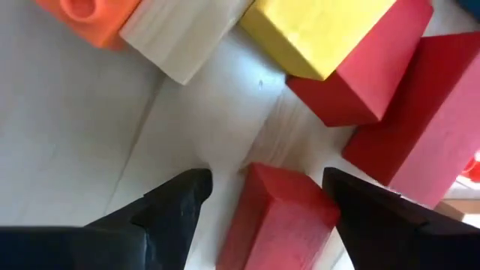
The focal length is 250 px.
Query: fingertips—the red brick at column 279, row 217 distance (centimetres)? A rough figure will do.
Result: 3 cm
